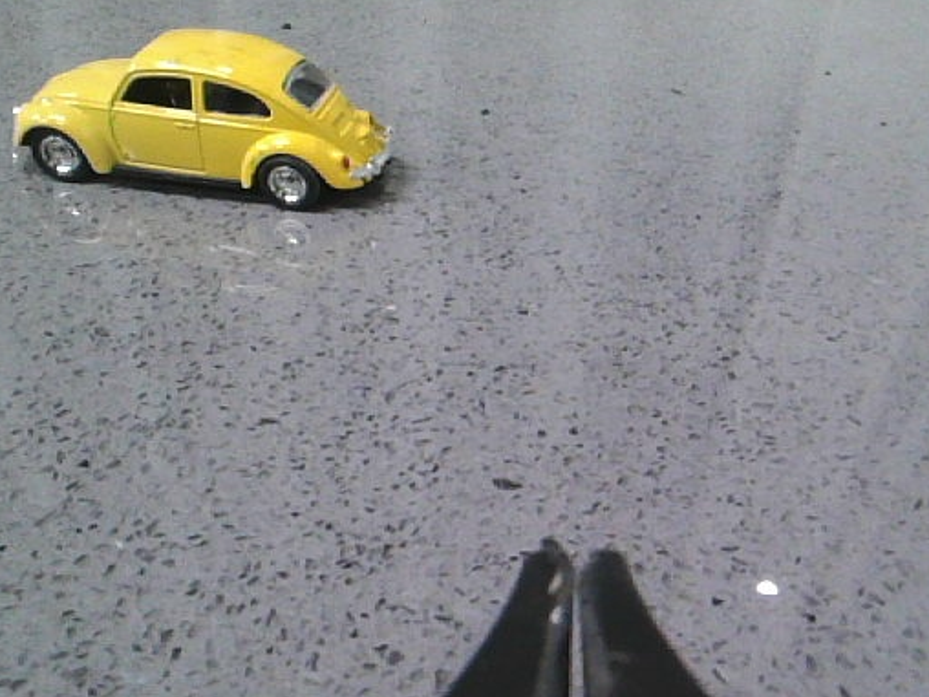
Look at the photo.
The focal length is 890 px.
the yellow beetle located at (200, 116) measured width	4.5 centimetres
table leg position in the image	no table leg in this image
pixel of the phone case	not in the image
